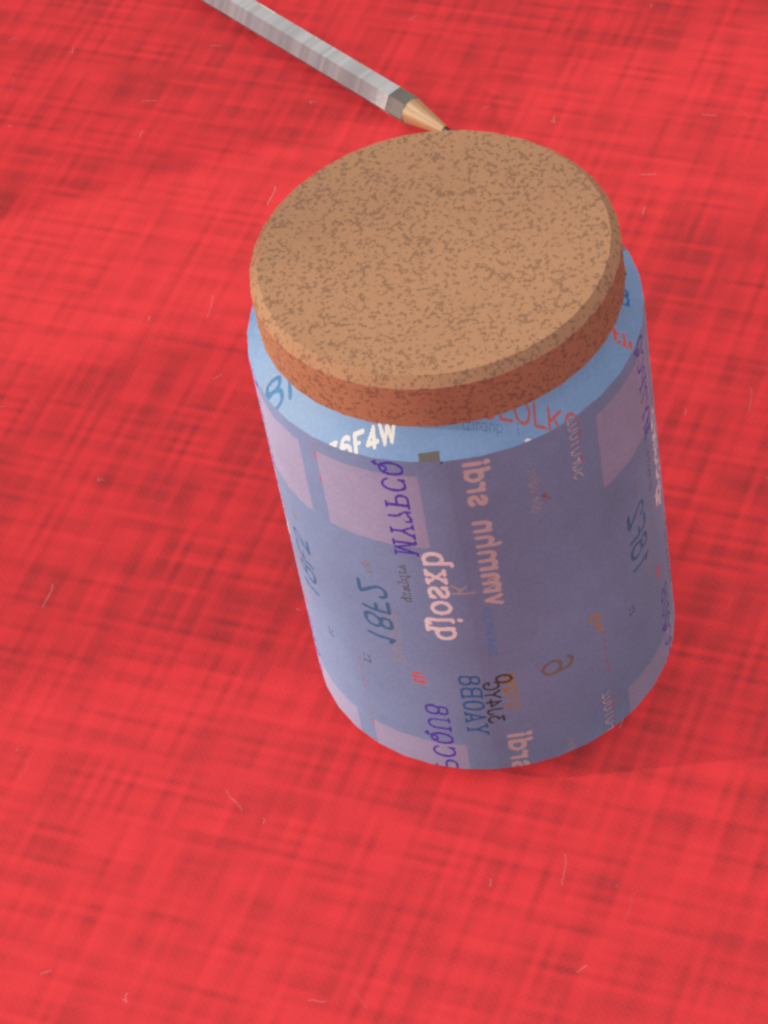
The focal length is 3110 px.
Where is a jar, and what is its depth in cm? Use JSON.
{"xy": [465, 445], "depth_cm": 64.4}
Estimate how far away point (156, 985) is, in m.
0.700
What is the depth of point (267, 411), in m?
0.670
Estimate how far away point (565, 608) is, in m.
0.686
